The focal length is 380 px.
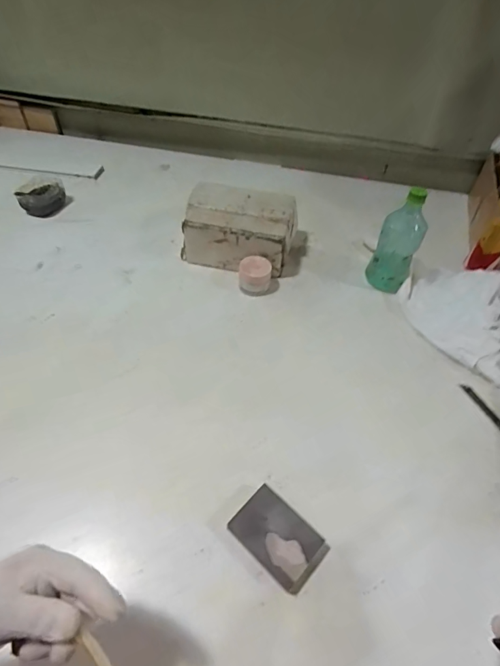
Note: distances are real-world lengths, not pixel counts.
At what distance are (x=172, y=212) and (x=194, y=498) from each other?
607 mm

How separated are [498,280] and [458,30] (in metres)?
0.603

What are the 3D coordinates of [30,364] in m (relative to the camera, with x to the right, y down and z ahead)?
(-0.379, 0.055, 0.664)

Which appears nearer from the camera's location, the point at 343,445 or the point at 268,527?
the point at 268,527

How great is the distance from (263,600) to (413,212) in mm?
635

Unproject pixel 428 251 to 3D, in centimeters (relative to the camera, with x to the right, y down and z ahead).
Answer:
(56.5, -25.8, 122.0)

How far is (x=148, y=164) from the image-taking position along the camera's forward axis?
1122 millimetres

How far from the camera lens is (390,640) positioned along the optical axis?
1.375ft

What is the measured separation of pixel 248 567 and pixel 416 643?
0.640ft

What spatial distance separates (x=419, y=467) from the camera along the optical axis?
0.557m

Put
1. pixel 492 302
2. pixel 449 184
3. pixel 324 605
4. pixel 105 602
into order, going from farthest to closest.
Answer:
1. pixel 449 184
2. pixel 492 302
3. pixel 324 605
4. pixel 105 602

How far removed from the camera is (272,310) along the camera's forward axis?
2.422 feet

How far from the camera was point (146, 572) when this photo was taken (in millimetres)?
452

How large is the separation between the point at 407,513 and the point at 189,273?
0.557m

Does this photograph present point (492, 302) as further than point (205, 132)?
No

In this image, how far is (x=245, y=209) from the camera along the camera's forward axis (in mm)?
777

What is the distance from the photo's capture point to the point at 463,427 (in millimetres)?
602

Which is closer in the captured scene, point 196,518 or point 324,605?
point 324,605

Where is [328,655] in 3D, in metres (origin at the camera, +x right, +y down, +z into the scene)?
(0.084, 0.343, 0.408)

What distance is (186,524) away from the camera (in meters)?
0.493

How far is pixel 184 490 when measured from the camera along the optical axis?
52.8 centimetres

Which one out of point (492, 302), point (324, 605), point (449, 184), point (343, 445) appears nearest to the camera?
point (324, 605)

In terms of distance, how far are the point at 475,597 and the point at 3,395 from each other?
0.717 meters
